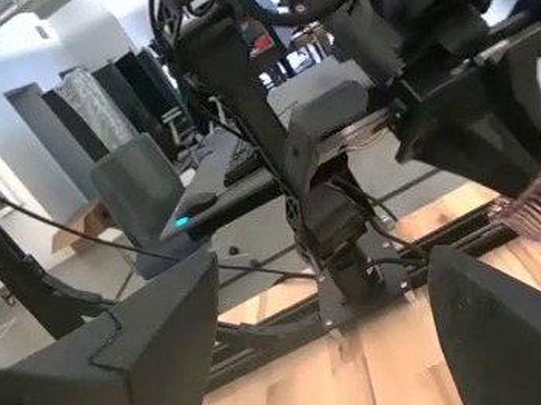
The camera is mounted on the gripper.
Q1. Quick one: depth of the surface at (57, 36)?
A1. 513.1 cm.

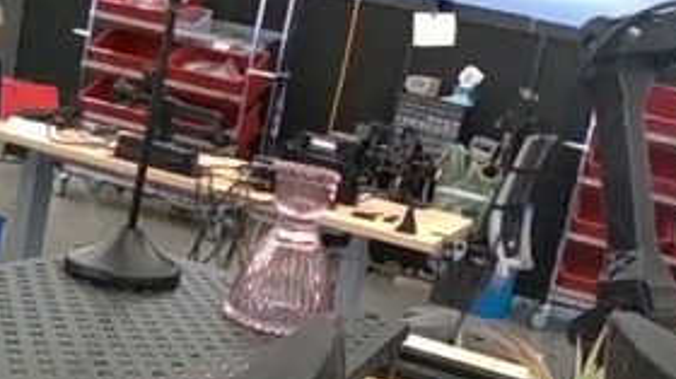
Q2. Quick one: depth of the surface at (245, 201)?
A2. 220.2 cm.

